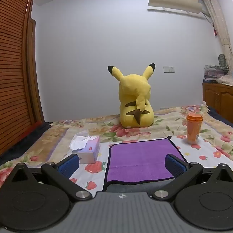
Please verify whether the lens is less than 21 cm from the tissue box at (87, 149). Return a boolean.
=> false
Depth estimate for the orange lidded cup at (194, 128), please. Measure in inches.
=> 20.9 in
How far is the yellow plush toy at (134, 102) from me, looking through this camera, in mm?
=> 872 mm
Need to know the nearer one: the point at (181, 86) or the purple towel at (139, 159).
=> the purple towel at (139, 159)
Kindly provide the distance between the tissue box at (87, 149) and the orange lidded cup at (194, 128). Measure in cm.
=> 47.1 cm
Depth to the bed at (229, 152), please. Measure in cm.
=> 43.0 cm
